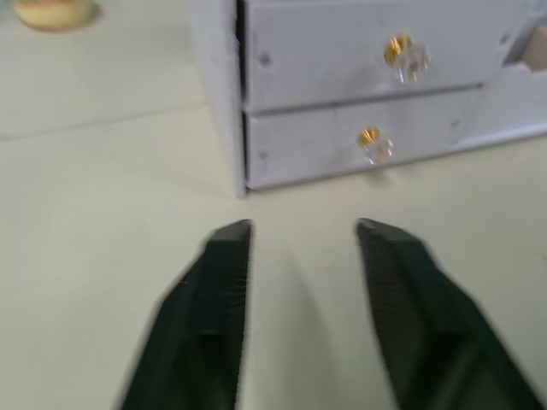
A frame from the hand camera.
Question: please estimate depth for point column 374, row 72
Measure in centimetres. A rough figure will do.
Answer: 16 cm

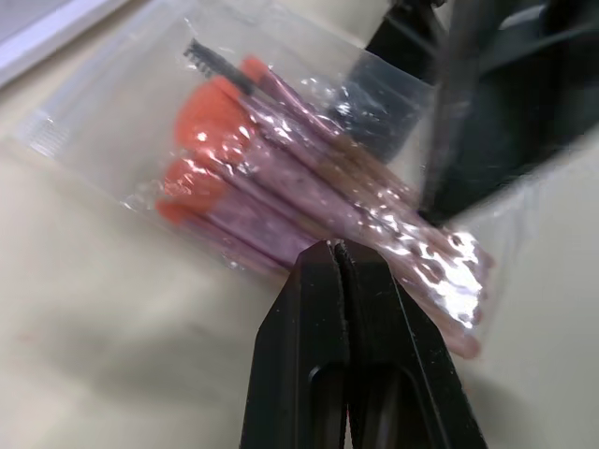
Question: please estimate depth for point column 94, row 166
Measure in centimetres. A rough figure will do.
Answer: 11 cm

